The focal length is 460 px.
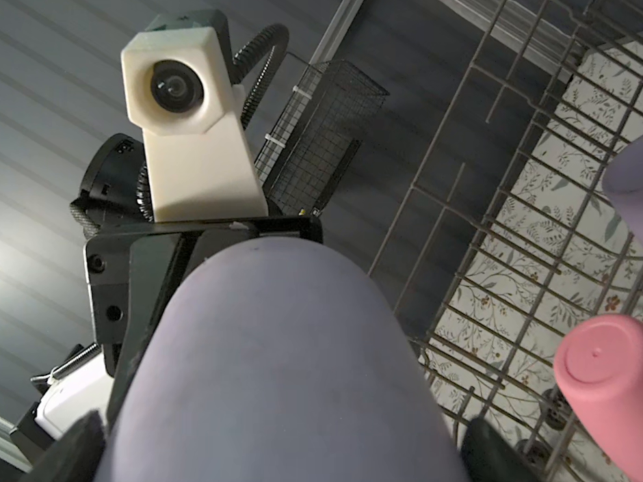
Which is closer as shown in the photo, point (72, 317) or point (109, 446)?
point (109, 446)

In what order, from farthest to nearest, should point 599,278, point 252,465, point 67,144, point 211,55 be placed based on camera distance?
point 67,144 > point 599,278 > point 211,55 > point 252,465

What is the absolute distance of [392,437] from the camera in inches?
3.10

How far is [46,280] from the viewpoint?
778mm

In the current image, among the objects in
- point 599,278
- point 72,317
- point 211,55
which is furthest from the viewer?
point 72,317

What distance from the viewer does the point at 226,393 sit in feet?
0.259

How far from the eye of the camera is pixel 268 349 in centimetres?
8.7

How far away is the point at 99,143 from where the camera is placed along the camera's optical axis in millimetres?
748

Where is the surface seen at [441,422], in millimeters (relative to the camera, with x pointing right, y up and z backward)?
(22, -31, -92)

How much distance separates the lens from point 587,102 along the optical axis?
0.682m

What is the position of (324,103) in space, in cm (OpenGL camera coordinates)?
(0.3, 21.9, -76.0)

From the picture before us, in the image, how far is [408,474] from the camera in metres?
0.075

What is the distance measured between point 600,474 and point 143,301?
0.425m

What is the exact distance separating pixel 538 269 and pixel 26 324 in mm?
815

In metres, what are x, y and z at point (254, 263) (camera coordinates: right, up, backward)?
(-0.017, -0.005, -0.110)

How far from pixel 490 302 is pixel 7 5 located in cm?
88.1

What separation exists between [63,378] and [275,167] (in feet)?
1.456

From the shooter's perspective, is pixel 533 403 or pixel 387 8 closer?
pixel 533 403

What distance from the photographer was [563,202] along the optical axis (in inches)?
24.99

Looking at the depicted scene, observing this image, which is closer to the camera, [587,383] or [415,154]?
[587,383]

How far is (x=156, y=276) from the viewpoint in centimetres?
15.9

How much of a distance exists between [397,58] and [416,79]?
0.160 feet

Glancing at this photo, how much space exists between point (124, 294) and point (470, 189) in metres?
0.750
